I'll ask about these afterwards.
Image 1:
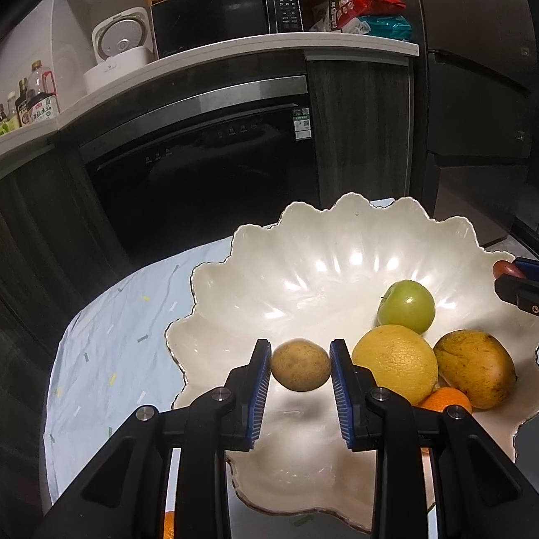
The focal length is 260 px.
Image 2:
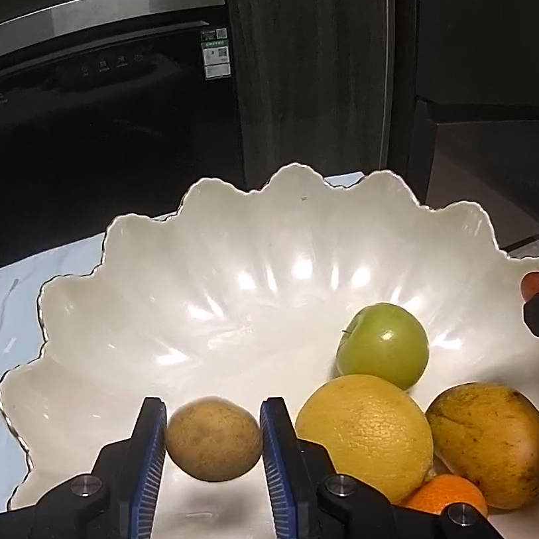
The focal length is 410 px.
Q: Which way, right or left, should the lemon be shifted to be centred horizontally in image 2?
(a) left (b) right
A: (a) left
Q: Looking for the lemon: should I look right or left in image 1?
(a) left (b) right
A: (b) right
